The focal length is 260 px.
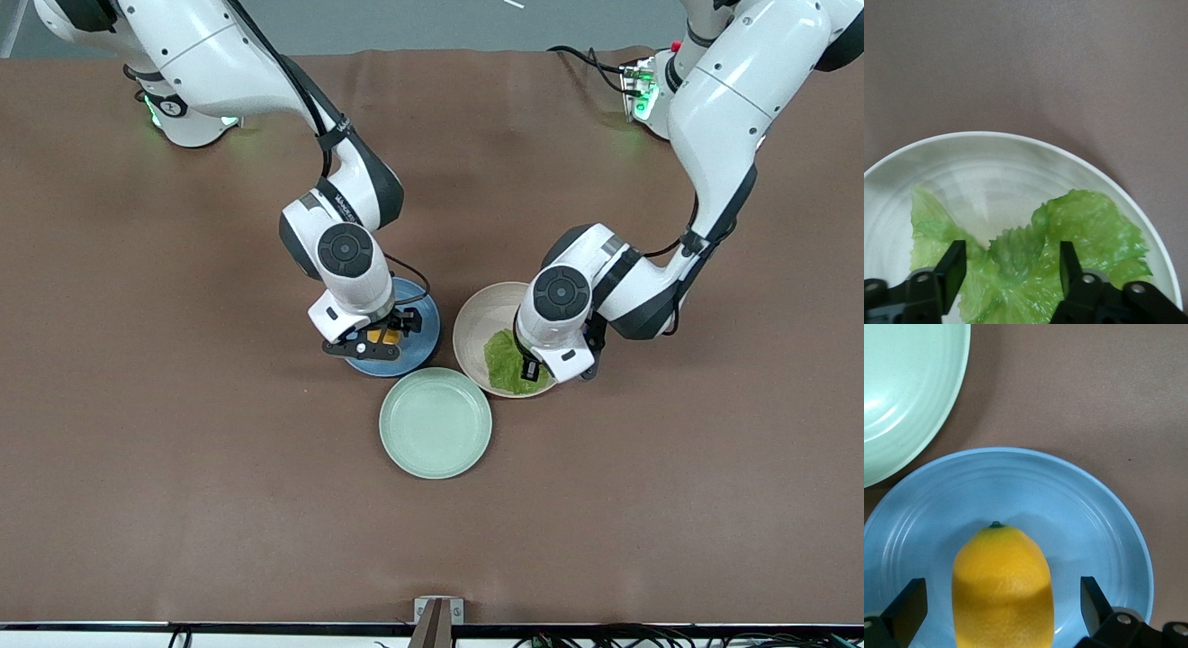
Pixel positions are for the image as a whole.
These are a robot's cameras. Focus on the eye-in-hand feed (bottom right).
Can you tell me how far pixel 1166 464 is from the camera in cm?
17.8

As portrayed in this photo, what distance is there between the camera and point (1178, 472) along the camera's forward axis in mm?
179

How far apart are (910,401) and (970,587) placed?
0.118 m

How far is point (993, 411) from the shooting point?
173 millimetres

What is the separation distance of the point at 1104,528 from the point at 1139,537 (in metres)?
0.022

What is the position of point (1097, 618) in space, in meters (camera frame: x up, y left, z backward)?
(-0.059, -0.032, -0.117)

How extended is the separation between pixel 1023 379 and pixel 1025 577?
0.400 ft

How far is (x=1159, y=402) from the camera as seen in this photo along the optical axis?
0.562 ft

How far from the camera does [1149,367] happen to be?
168 millimetres

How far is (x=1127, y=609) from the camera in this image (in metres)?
0.124

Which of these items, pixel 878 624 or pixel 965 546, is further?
pixel 965 546

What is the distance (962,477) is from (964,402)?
50mm

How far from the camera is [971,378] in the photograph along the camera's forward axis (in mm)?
170

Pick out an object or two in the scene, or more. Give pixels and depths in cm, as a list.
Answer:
- yellow-orange lemon (1002,583): 13.7 cm
- blue plate (1094,526): 17.2 cm

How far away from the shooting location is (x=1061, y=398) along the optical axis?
0.171m

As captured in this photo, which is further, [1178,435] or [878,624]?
[1178,435]

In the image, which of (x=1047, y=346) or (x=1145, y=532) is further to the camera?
(x=1145, y=532)

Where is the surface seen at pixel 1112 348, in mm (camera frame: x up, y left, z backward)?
(87, -55, -166)
